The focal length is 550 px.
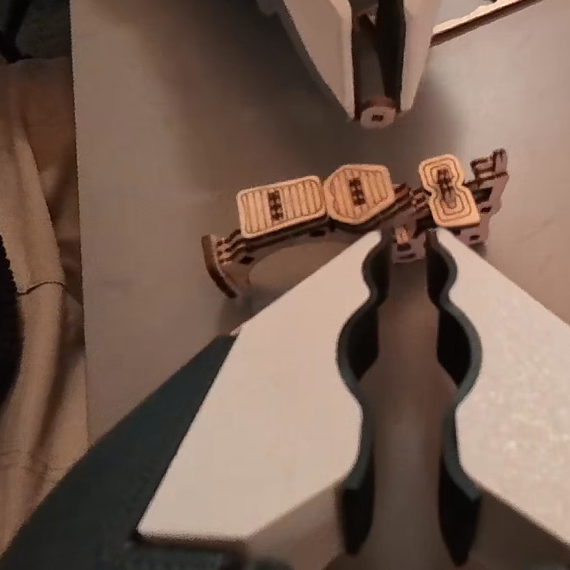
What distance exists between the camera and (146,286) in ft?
0.66

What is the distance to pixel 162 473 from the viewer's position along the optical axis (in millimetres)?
77

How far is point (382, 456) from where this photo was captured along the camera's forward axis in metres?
0.16

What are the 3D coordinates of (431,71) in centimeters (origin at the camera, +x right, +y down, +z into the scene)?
(5.9, -8.4, 20.8)

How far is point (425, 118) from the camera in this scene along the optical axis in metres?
0.20

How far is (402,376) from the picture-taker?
0.16 metres

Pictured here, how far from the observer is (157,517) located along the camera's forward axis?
0.07 metres

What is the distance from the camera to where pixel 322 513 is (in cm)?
6.9

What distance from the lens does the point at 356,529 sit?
0.248ft

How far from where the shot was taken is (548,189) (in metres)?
0.17
